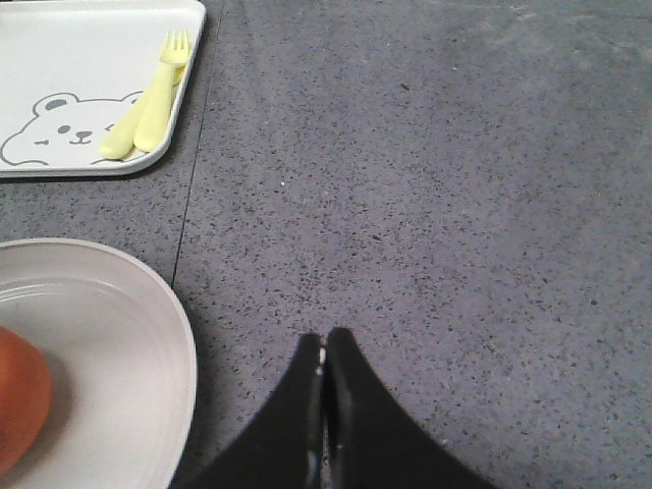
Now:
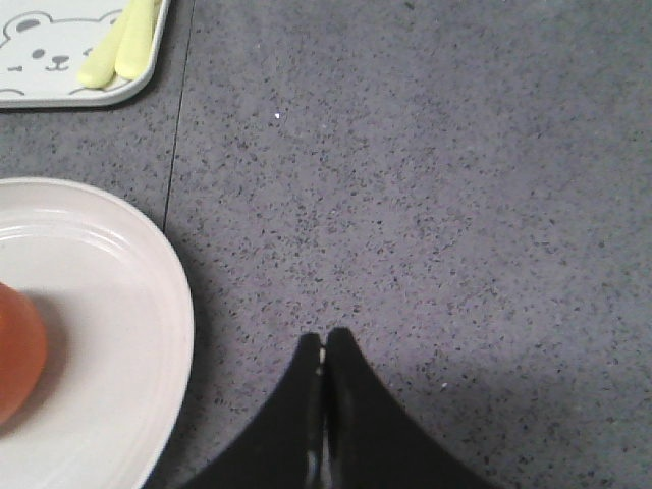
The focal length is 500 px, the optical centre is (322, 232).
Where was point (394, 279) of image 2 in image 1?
[394, 335]
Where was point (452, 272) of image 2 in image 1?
[450, 329]
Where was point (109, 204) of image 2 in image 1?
[121, 262]
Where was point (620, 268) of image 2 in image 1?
[614, 325]
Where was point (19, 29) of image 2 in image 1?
[48, 107]
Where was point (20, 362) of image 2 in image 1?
[27, 411]
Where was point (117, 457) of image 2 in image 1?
out of view
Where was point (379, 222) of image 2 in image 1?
[378, 281]
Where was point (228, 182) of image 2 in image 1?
[235, 244]
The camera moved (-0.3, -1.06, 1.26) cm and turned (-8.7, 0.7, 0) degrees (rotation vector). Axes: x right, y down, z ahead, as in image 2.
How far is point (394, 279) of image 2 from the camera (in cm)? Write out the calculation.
Same point in image 1: (394, 335)
Lens distortion: small
Corrected for the turn = (394, 335) rotated by (8.7, -0.7, 0) degrees = (386, 258)
Shift in y = 258 - 279 = -21 px
Pixels from centre = 258 - 232 = 26 px
Depth = (focal length × move down - pixels from centre × move ahead) / shift = (500 × (-1.06) - 26 × 1.26) / (-21) = (-530 - 32.76) / (-21) = -562.76 / (-21) = 26.8 cm
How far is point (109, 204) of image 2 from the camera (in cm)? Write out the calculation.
Same point in image 1: (121, 262)
Lens distortion: small
Corrected for the turn = (121, 262) rotated by (8.7, -0.7, 0) degrees = (113, 186)
Shift in y = 186 - 204 = -18 px
Pixels from centre = 186 - 232 = -46 px
Depth = (focal length × move down - pixels from centre × move ahead) / shift = (500 × (-1.06) - (-46) × 1.26) / (-18) = (-530 - (-57.96)) / (-18) = -472.04 / (-18) = 26.2 cm
